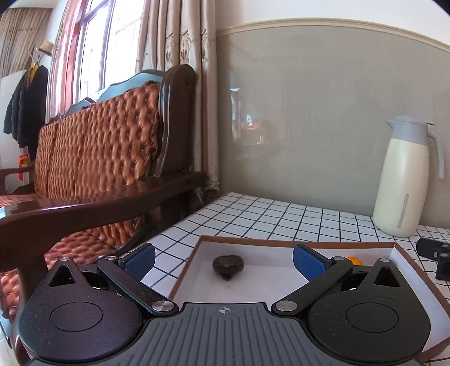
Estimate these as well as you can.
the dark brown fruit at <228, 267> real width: 3.9 cm
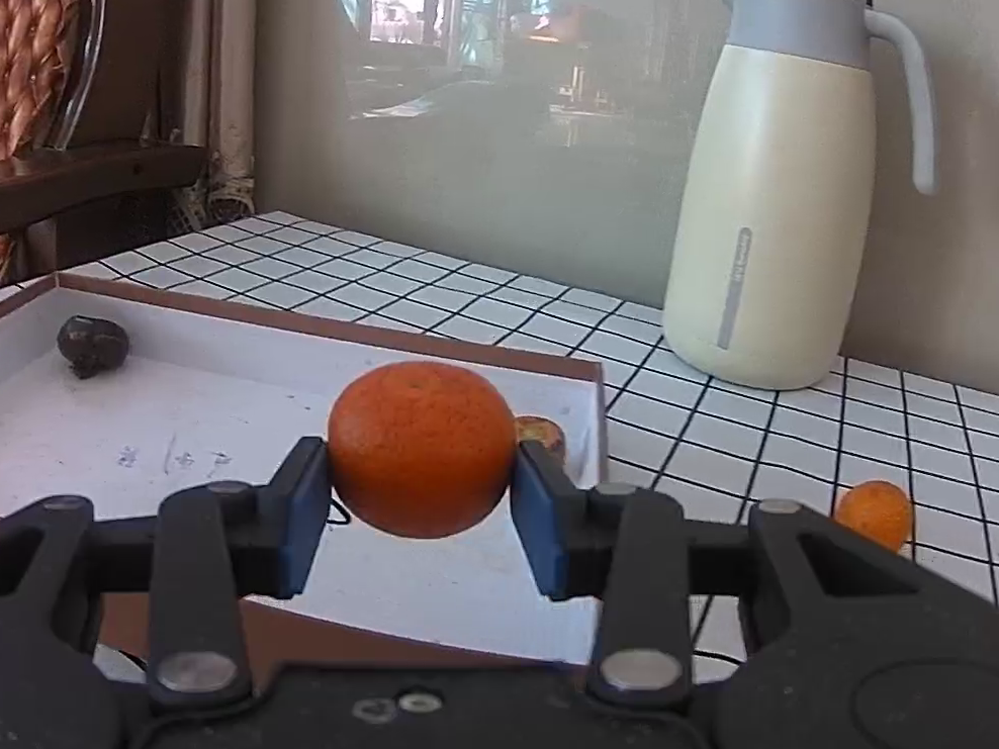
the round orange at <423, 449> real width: 3.4 cm
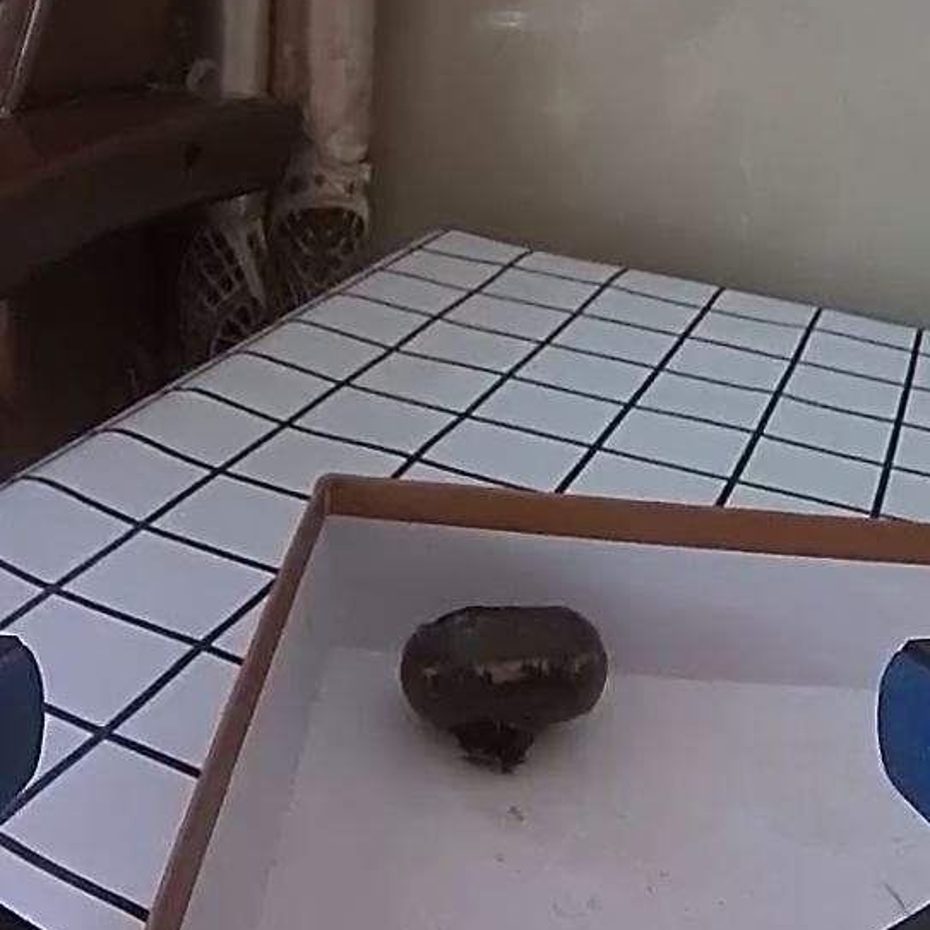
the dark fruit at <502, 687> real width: 3.9 cm
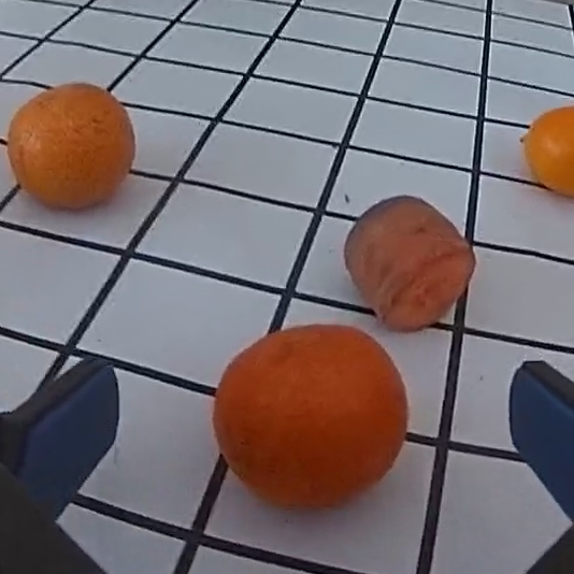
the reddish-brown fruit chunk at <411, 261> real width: 3.1 cm
